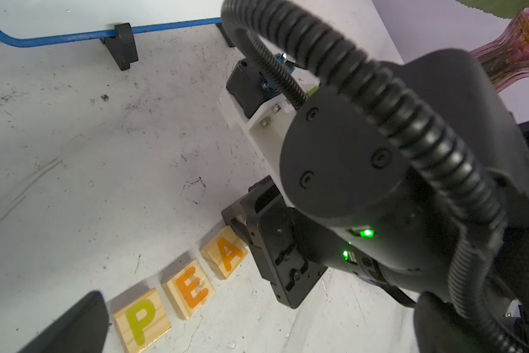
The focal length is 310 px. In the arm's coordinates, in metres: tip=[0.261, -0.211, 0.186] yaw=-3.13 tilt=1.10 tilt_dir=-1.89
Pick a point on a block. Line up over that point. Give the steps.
Block: pixel (143, 320)
Where the gripper would land: (139, 320)
Error right in the image ~ 0.003 m
Error up in the image ~ 0.001 m
Image right, in the arm's axes = (cos(yaw), sin(yaw)) = (cos(-3.13), sin(-3.13)) = (-1.000, -0.012)
Image up, in the arm's axes = (-sin(yaw), cos(yaw)) = (0.012, -1.000)
Move = error right * image right + error up * image up = 0.003 * (-1.000, -0.012) + 0.001 * (0.012, -1.000) = (-0.003, -0.001) m
Goal = tip + move = (0.261, -0.211) + (-0.003, -0.001) = (0.258, -0.212) m
Distance to move = sqrt((-0.003)**2 + (-0.001)**2) = 0.003 m
Lined up to begin with (within 0.02 m)? 0.003 < 0.02, so yes
